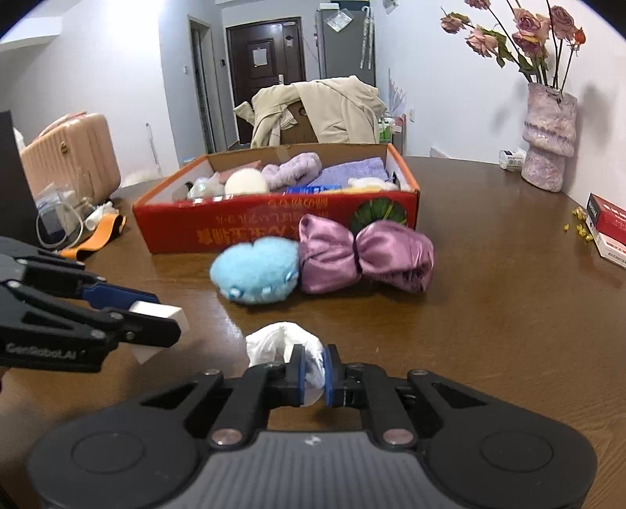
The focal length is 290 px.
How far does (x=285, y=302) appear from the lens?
256 mm

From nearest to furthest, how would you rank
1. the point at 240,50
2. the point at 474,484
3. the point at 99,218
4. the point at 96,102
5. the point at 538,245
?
the point at 474,484 → the point at 538,245 → the point at 99,218 → the point at 96,102 → the point at 240,50

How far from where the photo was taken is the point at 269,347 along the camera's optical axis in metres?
0.15

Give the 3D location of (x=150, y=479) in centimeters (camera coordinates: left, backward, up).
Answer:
(3.0, -3.8, -3.6)

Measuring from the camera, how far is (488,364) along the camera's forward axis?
186 millimetres

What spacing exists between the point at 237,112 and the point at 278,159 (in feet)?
2.62

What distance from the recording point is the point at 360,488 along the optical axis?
0.04 metres

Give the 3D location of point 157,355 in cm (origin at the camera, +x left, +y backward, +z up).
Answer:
(13.2, -21.2, -6.1)

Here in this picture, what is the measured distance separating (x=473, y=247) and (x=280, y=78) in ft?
15.32

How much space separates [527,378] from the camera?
16.9 centimetres

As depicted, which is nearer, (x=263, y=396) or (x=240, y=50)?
(x=263, y=396)

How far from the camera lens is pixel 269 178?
42.2 cm

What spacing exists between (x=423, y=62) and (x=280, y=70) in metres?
3.37

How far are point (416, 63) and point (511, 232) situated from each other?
1.59 metres

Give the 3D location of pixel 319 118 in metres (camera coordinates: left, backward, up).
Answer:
(-0.019, -1.006, 0.637)

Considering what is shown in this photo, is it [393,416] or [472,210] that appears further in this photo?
[472,210]

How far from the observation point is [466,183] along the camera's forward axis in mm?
483

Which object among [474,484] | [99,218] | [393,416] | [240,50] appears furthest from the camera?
[240,50]

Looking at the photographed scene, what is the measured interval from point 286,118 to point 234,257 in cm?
99.0

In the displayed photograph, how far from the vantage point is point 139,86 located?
75.00 inches

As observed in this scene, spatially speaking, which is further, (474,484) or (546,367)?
(546,367)

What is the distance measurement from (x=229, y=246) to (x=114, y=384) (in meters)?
0.20

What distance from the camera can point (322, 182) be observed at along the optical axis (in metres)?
0.40
